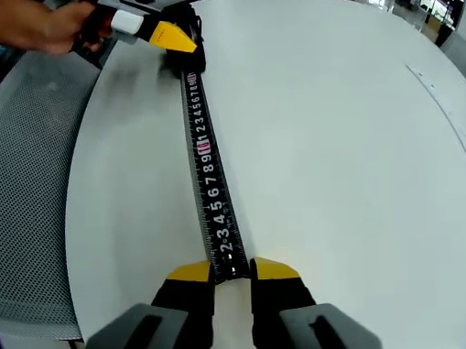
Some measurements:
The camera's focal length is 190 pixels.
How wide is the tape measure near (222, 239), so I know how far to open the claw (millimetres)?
About 22 mm, judging by the image.
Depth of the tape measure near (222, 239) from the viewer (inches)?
Its depth is about 5 in.
